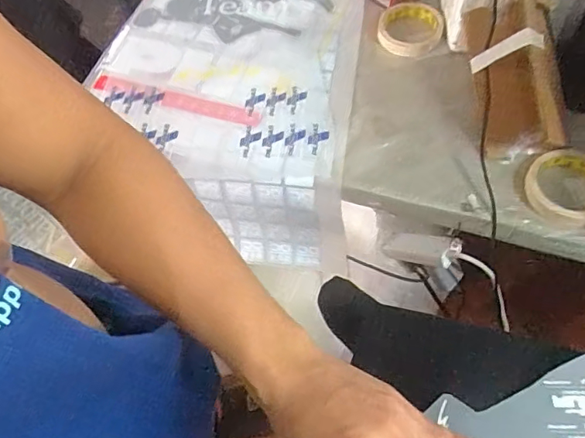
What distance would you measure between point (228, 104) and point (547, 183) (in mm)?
427

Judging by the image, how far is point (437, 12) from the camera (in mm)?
753

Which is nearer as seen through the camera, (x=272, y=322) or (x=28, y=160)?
(x=28, y=160)

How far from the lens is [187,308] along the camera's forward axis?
1.118 feet

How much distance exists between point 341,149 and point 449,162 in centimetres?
13.7

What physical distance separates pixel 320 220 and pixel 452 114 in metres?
0.228

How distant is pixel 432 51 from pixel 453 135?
15.1 cm

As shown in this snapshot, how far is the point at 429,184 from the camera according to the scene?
61.6cm

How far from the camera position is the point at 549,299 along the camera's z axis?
701mm

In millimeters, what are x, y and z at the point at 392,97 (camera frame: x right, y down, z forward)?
(140, -172, 702)

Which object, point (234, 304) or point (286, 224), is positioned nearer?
point (234, 304)

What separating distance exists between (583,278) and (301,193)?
388 mm

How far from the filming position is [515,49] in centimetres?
57.5

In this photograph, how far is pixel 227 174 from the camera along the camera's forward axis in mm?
653

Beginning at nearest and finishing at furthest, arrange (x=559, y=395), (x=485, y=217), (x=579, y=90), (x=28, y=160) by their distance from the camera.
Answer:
(x=28, y=160), (x=559, y=395), (x=485, y=217), (x=579, y=90)

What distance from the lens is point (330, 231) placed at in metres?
0.713

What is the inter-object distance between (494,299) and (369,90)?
1.128ft

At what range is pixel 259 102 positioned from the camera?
2.307 feet

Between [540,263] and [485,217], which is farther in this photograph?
[540,263]

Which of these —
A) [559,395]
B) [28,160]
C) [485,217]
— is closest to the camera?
[28,160]

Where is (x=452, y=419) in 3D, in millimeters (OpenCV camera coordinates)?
(117, 146, 371)

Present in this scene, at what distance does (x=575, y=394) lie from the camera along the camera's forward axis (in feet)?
1.200

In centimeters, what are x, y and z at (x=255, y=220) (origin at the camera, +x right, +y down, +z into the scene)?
(-5.3, 0.1, 72.2)
